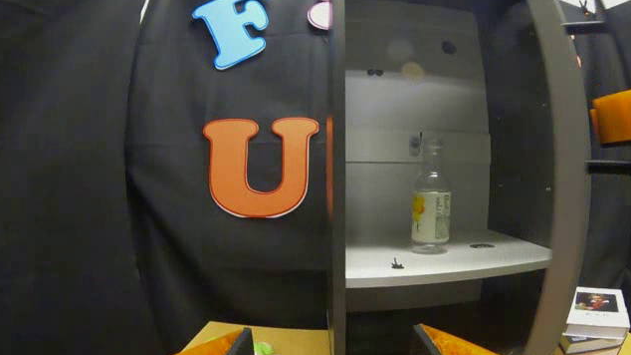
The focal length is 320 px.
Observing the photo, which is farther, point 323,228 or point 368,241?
point 323,228

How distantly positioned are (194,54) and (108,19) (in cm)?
30.3

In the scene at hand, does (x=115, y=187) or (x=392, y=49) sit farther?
(x=115, y=187)

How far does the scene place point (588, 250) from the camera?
74.1 cm

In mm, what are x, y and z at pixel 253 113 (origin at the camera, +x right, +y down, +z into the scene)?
(-160, -186, 787)

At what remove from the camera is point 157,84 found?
0.798m

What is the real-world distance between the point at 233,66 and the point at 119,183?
0.470 meters

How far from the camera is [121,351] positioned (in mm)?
653

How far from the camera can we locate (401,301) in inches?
23.00

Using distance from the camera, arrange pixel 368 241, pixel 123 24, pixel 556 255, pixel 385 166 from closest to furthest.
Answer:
pixel 556 255, pixel 368 241, pixel 385 166, pixel 123 24

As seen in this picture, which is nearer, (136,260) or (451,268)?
(451,268)

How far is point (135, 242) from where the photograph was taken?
0.777 meters

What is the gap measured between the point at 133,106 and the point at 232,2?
45.2 centimetres

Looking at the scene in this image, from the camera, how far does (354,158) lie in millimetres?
594

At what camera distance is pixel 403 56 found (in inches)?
23.91

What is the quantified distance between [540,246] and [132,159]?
973 mm

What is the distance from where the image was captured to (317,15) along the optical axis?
80.5 centimetres

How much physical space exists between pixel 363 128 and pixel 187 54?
592mm

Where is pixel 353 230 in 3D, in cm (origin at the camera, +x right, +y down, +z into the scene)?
(7.3, 11.6, 59.7)

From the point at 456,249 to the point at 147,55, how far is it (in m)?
0.976

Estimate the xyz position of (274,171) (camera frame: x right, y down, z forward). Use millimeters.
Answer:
(-100, -18, 764)

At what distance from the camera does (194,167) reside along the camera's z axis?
2.559ft

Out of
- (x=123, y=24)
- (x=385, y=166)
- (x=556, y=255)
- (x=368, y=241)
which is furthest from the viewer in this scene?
(x=123, y=24)
